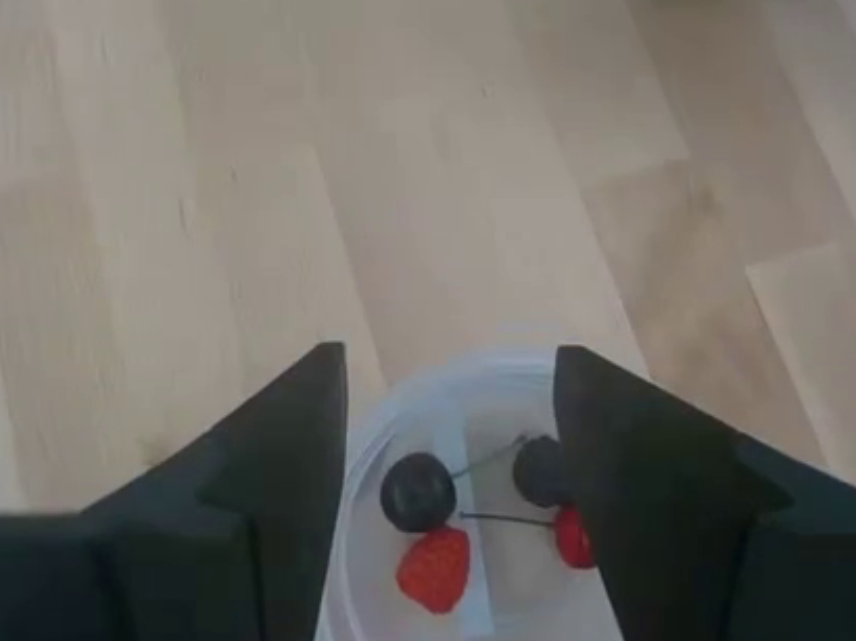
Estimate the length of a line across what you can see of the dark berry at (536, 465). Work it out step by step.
Actual size ≈ 2.2 cm
Edges: (532, 440), (545, 506)
Size in the image = √((545 − 532)² + (506 − 440)²) = 67 px
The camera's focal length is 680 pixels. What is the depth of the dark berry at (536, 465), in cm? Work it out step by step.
Distance = focal length × actual size / size in the image = 680 × 2.2 / 67 = 22.3 cm
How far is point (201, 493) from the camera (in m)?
0.062
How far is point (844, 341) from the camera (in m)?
0.244
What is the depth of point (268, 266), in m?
0.263
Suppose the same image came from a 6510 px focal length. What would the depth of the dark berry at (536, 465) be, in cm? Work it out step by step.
Distance = focal length × actual size / size in the image = 6510 × 2.2 / 67 = 213.8 cm
